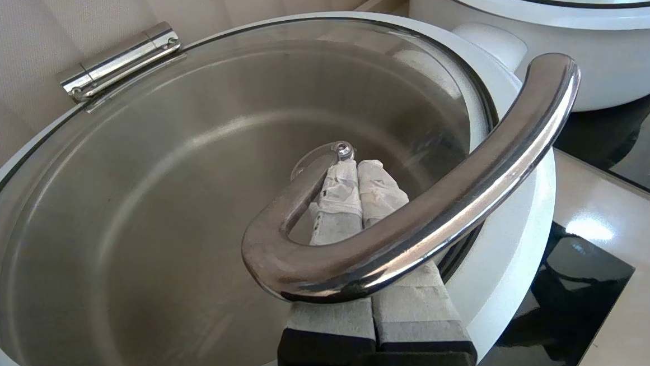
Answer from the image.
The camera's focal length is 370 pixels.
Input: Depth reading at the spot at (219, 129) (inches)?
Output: 14.1
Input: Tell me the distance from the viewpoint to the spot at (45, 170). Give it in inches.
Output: 10.6
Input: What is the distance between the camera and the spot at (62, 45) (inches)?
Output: 13.0
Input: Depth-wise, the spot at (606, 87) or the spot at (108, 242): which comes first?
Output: spot at (108, 242)
